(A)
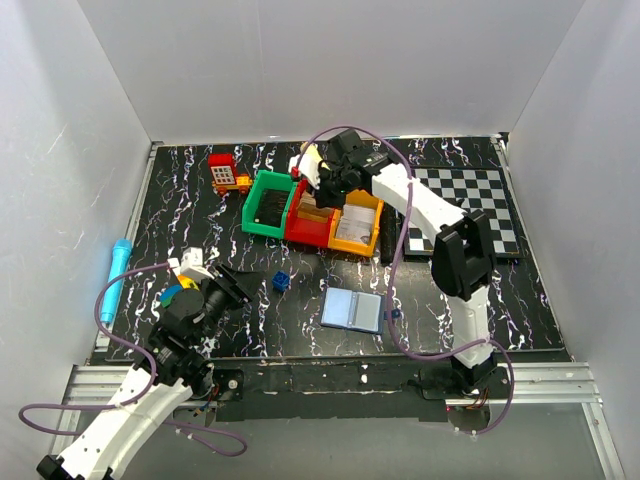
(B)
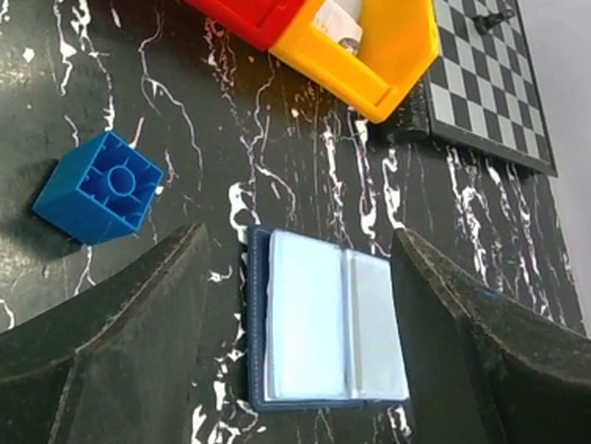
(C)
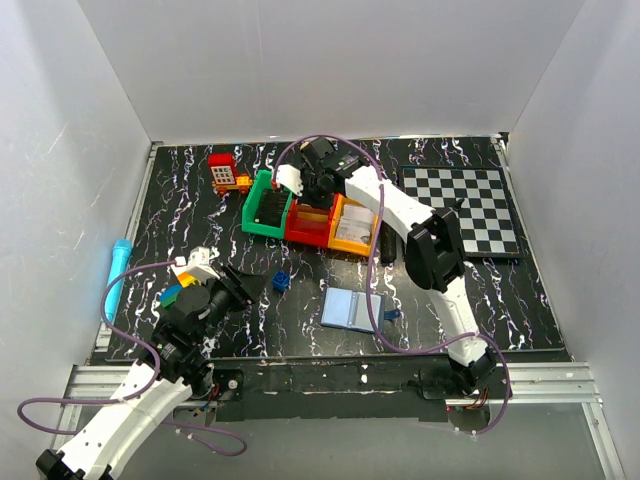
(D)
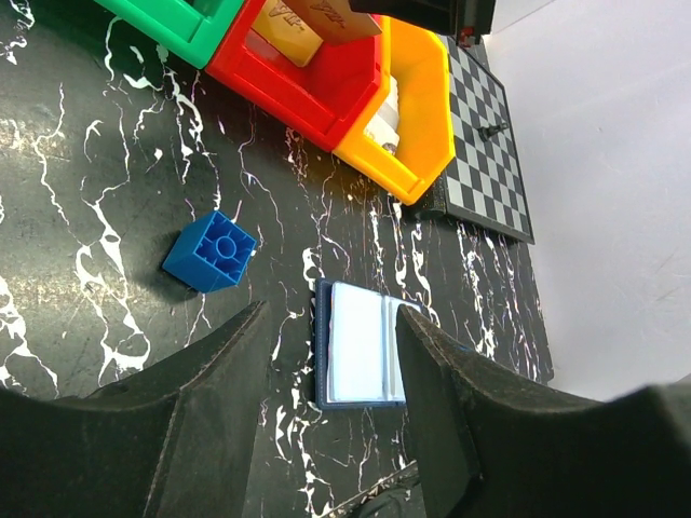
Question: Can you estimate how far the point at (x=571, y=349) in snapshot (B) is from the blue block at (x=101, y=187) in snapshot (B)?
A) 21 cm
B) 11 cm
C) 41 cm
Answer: A

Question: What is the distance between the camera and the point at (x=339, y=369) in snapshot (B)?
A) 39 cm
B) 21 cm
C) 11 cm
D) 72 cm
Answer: A

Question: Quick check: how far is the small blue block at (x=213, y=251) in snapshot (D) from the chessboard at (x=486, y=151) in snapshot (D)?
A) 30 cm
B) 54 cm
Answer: B

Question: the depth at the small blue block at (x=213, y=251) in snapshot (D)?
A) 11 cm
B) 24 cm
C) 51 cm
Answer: B

